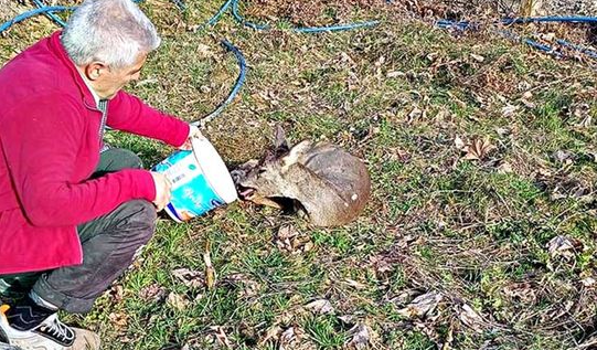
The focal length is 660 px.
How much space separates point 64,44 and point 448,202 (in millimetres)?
2496

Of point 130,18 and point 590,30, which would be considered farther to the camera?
point 590,30

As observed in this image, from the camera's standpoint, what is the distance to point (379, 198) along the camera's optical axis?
13.3 ft

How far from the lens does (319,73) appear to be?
5.39 meters

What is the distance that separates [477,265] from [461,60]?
2.36 meters

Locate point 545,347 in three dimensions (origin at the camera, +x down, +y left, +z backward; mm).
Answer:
(786, -1128, -3035)

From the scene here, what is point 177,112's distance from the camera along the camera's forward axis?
4.76 meters

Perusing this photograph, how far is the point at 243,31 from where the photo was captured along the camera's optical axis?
5.79 metres

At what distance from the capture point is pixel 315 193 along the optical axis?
12.2ft

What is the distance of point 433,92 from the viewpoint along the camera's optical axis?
16.9 ft

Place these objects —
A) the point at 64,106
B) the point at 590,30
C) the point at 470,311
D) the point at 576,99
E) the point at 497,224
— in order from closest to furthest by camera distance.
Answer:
the point at 64,106, the point at 470,311, the point at 497,224, the point at 576,99, the point at 590,30

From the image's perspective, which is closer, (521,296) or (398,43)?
(521,296)

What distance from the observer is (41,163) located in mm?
2200

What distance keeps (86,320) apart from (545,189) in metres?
2.76

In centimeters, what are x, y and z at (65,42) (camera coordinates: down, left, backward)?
(-46, 81, -231)

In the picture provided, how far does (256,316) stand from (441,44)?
338cm

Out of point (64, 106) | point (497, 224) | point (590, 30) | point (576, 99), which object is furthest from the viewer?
point (590, 30)

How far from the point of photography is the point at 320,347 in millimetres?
3038

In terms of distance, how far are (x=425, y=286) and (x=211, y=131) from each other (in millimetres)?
1910

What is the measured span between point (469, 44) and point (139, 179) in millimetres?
3927

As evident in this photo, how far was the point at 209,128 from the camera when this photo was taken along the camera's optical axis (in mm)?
4587

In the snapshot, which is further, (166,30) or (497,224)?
(166,30)

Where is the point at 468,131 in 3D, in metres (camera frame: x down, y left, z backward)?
(-0.30, -1.20, -4.68)
